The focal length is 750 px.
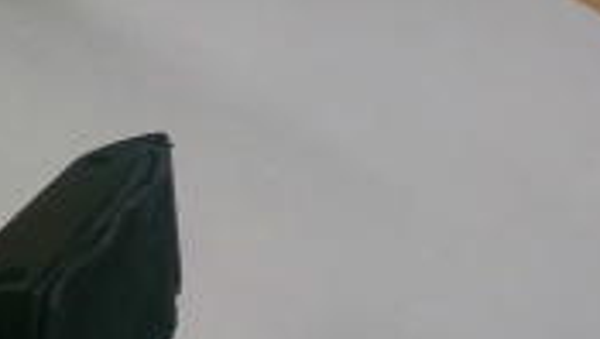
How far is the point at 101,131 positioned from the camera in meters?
0.254

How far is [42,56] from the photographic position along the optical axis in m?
0.278

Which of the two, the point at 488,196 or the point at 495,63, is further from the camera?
the point at 495,63

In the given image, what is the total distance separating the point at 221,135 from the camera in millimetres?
265

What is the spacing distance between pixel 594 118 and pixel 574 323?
0.133 metres

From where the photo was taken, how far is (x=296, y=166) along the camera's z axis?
0.261 metres

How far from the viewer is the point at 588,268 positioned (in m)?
0.251

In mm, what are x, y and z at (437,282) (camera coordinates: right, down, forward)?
(43, 35, 232)

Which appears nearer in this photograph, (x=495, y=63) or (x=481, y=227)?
(x=481, y=227)

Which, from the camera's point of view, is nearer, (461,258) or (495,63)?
(461,258)

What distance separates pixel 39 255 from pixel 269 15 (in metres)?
0.282

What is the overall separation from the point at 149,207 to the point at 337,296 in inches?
5.93

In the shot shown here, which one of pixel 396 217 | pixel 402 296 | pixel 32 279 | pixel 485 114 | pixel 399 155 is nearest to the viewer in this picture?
pixel 32 279

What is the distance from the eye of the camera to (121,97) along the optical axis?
27.0cm

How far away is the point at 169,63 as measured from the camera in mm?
291

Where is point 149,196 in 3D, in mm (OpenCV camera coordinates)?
(-15, 3, 75)

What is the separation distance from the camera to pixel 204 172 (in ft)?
0.815

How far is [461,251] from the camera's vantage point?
9.66 inches

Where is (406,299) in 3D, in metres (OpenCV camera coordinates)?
(0.033, 0.039, 0.225)

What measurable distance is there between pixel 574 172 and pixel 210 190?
0.148 m

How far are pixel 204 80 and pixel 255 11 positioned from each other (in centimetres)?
6.4

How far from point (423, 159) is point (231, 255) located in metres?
0.091

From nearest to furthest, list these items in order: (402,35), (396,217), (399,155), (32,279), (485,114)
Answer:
(32,279), (396,217), (399,155), (485,114), (402,35)
